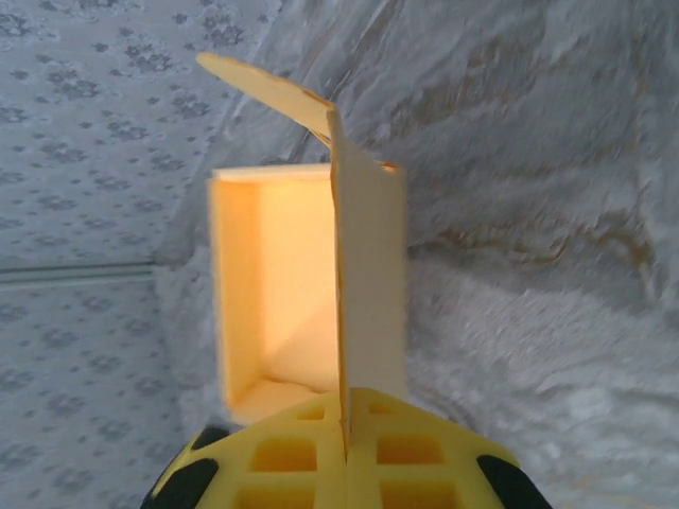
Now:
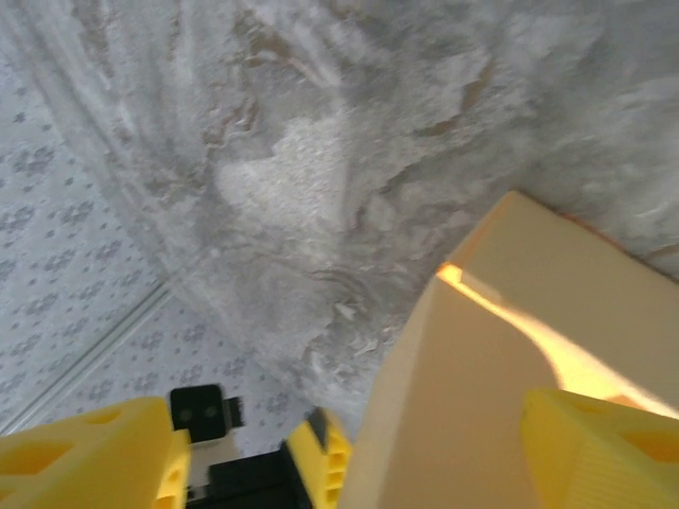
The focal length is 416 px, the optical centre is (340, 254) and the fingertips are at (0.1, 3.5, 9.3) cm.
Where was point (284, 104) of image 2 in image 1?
[589, 278]
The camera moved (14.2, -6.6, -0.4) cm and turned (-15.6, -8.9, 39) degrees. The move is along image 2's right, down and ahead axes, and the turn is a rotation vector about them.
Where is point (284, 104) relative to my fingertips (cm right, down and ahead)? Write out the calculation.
In image 1: (589, 278)
Lens distortion: small
With the camera's turn undone = (589, 278) rotated by (15.6, 8.9, -39) degrees = (616, -54)
Parallax in x = 616 − 284 = 332 px
Pixels from centre = 616 − 340 = 276 px
Depth = (focal length × move right − pixels from centre × move ahead) ÷ parallax = (416 × 14.2 − 276 × (-0.4)) ÷ 332 = (5907.2 − (-110.4)) ÷ 332 = 6017.6 ÷ 332 = 18.1 cm
Right of the camera = (x − centre x) × depth ÷ focal length = (284 − 340) × 18.1 ÷ 416 = -2.4 cm
Down from the camera = (y − centre y) × depth ÷ focal length = (104 − 254) × 18.1 ÷ 416 = -6.5 cm
From the fingertips = (right, down, depth) − fingertips = (-2.4, -6.5, 18.1) − (0.1, 3.5, 9.3) = (-2.5, -10.0, 8.8) cm
Between the fingers? no
